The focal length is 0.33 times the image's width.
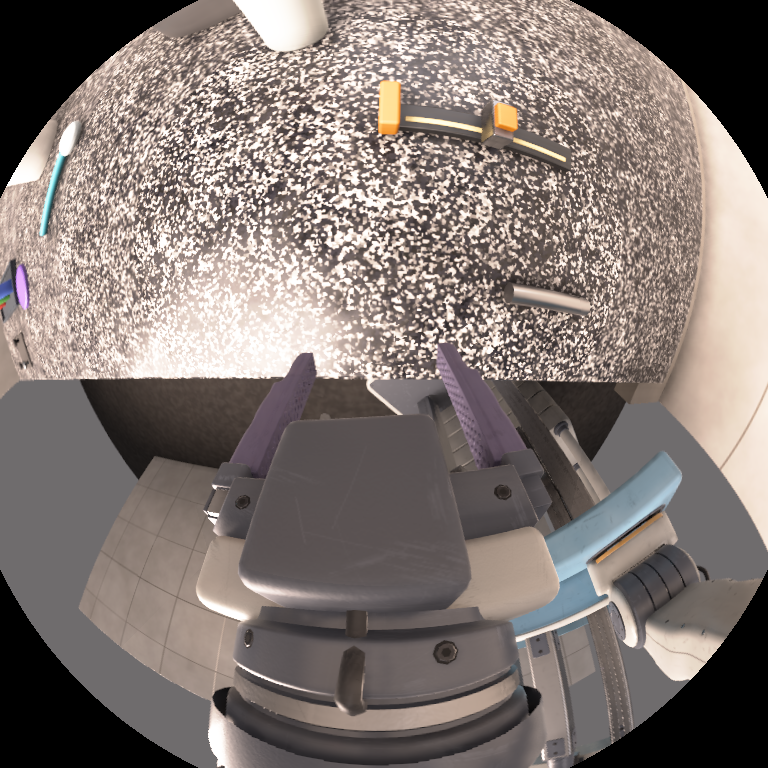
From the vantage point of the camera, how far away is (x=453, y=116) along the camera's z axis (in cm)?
12.0

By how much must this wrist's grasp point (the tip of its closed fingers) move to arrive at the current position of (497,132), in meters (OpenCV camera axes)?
(0.088, -0.167, -0.058)

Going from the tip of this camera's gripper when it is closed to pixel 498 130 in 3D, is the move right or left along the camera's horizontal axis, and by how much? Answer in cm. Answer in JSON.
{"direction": "right", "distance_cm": 8.9}

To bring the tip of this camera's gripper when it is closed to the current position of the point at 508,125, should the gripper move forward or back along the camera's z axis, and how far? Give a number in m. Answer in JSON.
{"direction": "back", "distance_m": 0.068}

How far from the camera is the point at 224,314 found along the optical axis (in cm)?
21.5

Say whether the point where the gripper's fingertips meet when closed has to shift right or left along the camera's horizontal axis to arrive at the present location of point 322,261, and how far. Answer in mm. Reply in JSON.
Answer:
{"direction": "left", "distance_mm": 47}

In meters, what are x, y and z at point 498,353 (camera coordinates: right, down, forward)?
(0.118, -0.032, 0.247)

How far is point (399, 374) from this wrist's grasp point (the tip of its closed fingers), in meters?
0.092

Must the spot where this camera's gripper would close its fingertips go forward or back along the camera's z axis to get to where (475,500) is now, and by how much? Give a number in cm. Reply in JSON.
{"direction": "back", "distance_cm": 11.3}

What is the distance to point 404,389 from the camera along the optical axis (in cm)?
101.8

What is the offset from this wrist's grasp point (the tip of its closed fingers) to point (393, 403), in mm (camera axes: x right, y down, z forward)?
(45, 97, 885)

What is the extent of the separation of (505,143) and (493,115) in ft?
0.084

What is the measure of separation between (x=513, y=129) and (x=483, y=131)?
0.030m

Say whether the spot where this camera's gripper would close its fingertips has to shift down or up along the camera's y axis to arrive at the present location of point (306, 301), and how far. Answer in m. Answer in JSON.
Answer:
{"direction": "up", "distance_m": 0.057}

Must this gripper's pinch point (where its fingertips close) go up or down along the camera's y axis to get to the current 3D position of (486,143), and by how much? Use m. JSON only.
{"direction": "up", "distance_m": 0.174}

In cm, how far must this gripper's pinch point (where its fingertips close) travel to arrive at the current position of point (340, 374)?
9.6

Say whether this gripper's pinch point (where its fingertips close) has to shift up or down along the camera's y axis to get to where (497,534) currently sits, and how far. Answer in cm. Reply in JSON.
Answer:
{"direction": "down", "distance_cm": 5.0}

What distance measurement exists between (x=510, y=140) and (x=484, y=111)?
0.124ft

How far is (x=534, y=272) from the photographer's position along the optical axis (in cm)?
20.1

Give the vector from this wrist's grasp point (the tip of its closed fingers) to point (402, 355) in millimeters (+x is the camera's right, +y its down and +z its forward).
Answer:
(23, -11, 79)
